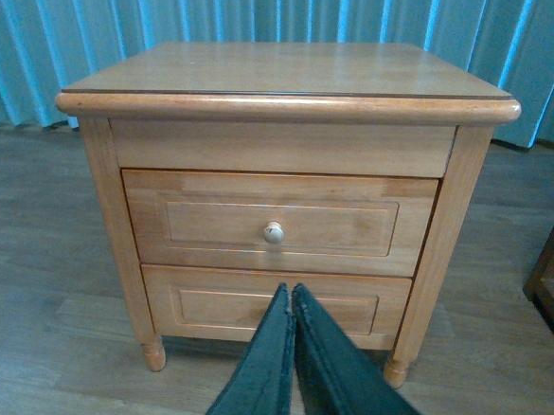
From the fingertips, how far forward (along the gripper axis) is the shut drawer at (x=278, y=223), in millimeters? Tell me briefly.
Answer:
Still 322 millimetres.
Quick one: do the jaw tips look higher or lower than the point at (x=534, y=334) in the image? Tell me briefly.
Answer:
The jaw tips are higher in the image.
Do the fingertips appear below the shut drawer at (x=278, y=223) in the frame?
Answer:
Yes.
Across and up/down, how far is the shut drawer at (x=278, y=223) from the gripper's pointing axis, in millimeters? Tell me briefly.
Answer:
It's 25 millimetres to the right and 183 millimetres down.
